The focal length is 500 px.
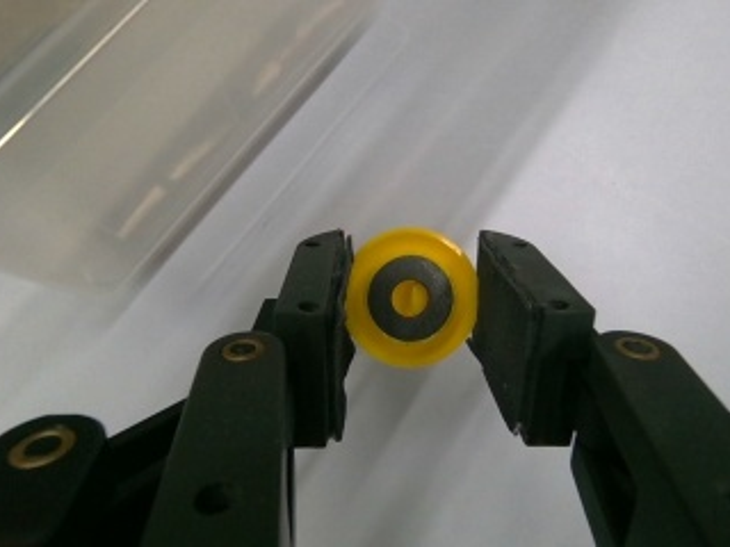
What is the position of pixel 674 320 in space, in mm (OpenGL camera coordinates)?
(86, -13, -135)

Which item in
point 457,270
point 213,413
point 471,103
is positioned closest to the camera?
point 213,413

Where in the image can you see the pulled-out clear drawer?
(67, 137)

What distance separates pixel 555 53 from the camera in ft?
0.519

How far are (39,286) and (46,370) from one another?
0.025 m

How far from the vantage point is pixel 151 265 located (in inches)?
5.61

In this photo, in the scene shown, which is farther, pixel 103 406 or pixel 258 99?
pixel 258 99

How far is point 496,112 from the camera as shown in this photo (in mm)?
153

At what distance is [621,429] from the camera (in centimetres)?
5.8

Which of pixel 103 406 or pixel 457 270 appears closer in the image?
pixel 457 270

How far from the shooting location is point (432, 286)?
0.093 meters

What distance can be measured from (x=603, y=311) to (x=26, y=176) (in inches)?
6.87

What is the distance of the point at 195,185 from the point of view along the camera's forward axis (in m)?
0.149

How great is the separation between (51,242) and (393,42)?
0.399 ft

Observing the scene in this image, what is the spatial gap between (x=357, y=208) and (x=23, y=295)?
98 millimetres

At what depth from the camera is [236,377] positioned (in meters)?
0.066

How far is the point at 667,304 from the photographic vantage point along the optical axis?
0.136m

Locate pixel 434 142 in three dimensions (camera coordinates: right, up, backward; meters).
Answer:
(0.021, 0.040, -0.151)

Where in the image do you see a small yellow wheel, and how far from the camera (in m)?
(411,297), 0.094 m
